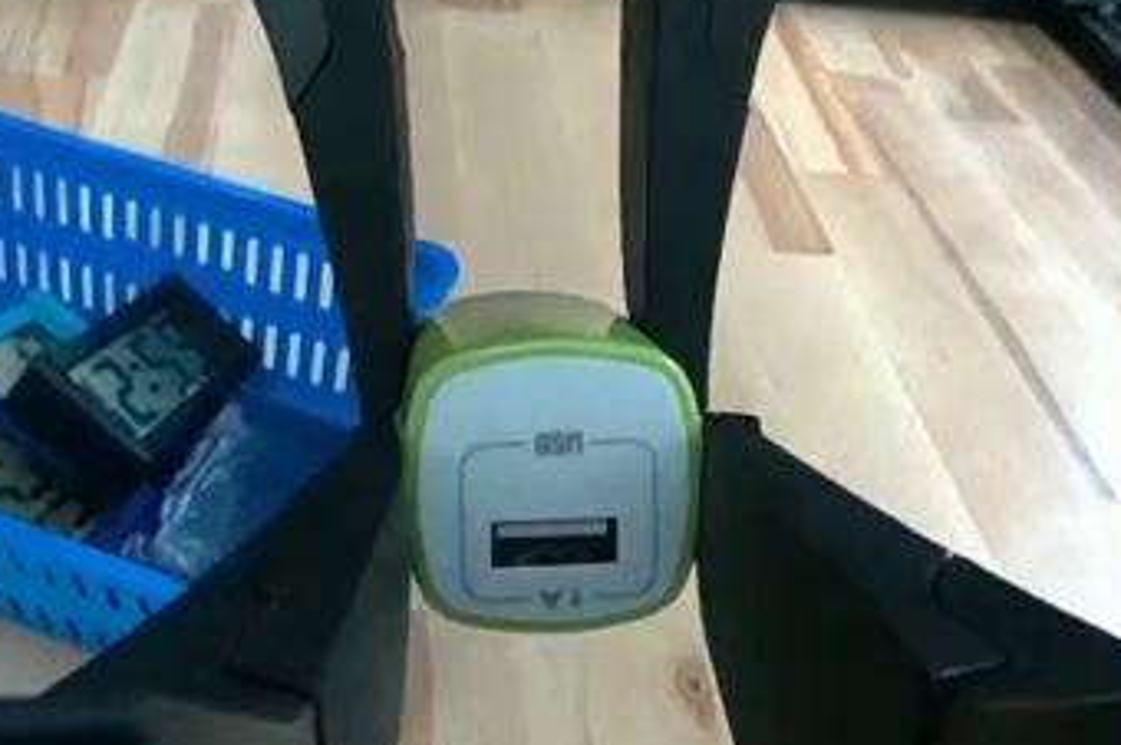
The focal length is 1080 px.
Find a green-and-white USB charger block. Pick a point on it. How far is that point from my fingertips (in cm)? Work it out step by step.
Where the fingertips would meet: pixel (577, 479), depth: about 10.9 cm
Green-and-white USB charger block: pixel (548, 393), depth: about 10.1 cm
Forward = object depth - fingertip depth = 10.1 - 10.9 = -0.8 cm
Right of the fingertips: about -0.3 cm
Down from the fingertips: about -0.9 cm
Distance = sqrt(forward^2 + right^2 + down^2) = sqrt((-0.8)^2 + (-0.3)^2 + (-0.9)^2) = 1.2 cm
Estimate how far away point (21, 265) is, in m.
0.302
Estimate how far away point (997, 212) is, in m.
0.416
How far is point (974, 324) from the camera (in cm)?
36.1
